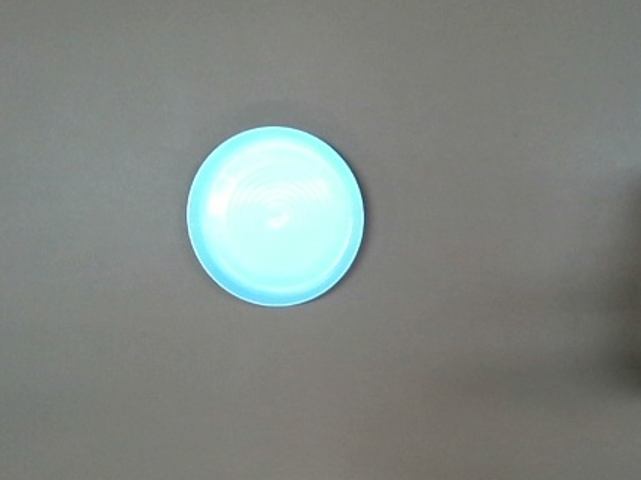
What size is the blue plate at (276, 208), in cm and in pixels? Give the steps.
Actual size ≈ 18.4 cm
Opposite edges: (275, 127), (275, 306)
Size in the image = 306 - 127 = 179 px
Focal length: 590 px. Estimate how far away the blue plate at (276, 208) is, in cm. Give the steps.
Distance = focal length × actual size / size in the image = 590 × 18.4 / 179 = 60.6 cm
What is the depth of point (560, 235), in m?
0.616
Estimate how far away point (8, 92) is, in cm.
60.7
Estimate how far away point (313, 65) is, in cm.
59.6
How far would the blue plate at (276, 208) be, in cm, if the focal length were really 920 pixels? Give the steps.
Distance = focal length × actual size / size in the image = 920 × 18.4 / 179 = 94.6 cm
